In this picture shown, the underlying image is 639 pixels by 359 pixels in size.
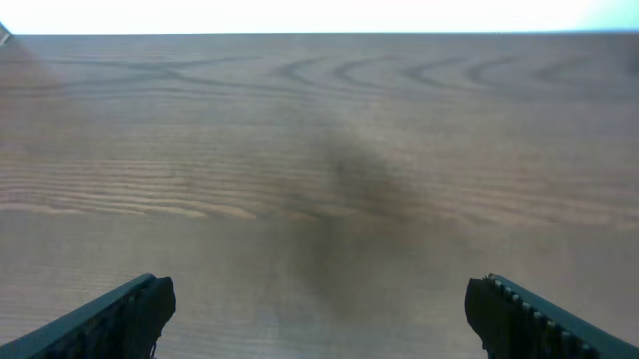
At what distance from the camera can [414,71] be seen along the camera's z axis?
0.499 m

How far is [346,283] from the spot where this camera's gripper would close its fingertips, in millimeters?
259

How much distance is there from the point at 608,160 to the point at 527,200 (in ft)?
0.428

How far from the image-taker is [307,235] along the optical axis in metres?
0.370

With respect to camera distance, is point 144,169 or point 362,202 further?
point 144,169

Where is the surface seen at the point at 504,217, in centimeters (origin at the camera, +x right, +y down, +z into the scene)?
(21.0, 4.4, 37.1)

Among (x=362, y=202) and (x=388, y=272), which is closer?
(x=388, y=272)

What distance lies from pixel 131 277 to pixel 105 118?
0.848 ft

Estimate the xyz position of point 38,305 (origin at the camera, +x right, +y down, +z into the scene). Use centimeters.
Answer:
(-30.2, 13.4, 34.2)

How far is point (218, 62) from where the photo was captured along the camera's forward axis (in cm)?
52.8

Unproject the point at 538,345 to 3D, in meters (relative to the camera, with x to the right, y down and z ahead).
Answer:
(0.045, 0.034, 0.067)

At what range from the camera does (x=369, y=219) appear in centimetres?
37.7

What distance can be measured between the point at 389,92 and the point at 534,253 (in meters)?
0.279

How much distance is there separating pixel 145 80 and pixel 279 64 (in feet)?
0.703

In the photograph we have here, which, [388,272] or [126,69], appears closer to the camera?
[388,272]

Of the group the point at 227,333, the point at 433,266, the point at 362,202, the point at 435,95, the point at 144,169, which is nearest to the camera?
the point at 227,333

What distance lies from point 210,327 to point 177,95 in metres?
0.343

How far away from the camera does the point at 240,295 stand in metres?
0.339

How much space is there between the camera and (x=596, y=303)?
32.1 cm

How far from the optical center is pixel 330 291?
338 mm

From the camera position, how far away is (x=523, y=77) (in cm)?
48.3

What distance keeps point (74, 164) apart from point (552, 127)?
64.9 cm

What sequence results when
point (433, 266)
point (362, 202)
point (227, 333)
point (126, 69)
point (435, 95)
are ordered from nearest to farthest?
1. point (227, 333)
2. point (433, 266)
3. point (362, 202)
4. point (435, 95)
5. point (126, 69)

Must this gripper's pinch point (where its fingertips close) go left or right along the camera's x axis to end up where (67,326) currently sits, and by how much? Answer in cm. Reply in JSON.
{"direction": "left", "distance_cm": 4.9}

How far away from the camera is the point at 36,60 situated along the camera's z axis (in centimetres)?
55.1

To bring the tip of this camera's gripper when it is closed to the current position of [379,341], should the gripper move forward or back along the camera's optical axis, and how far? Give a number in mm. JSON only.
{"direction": "forward", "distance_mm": 217}

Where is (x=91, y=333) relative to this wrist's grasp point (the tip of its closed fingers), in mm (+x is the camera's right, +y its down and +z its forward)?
(-45, -3, -31)
